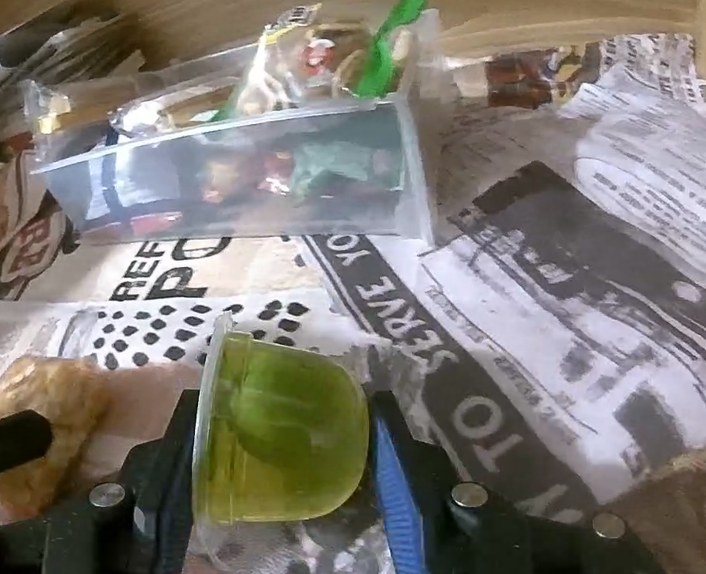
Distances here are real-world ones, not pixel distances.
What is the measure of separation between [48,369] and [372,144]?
170 mm

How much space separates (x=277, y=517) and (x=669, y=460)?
0.113m

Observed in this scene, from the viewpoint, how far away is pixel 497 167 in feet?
0.845

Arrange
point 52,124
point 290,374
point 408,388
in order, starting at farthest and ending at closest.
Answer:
point 52,124, point 408,388, point 290,374

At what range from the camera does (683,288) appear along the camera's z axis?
16.1 centimetres

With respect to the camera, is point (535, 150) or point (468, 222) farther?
point (535, 150)

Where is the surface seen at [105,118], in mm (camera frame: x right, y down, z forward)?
(-169, -119, 285)

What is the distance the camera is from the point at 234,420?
4.03 inches

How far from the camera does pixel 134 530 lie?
0.215ft

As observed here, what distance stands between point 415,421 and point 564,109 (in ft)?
0.853

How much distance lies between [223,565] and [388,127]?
6.80 inches

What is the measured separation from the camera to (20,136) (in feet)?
1.265

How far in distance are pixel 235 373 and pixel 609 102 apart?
323 millimetres

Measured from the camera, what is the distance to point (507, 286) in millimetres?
193

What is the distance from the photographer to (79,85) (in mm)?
272

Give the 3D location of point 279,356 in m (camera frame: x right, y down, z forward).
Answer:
(-0.018, 0.017, 0.118)

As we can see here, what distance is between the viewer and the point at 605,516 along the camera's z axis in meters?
0.072

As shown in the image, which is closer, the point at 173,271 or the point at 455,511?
the point at 455,511

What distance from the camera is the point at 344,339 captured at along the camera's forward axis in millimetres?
190

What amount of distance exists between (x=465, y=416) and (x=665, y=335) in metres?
0.081

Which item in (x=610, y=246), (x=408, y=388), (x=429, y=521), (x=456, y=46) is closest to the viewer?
(x=429, y=521)

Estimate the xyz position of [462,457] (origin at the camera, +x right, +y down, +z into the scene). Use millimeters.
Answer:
(34, 51, 136)

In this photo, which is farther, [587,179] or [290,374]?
[587,179]
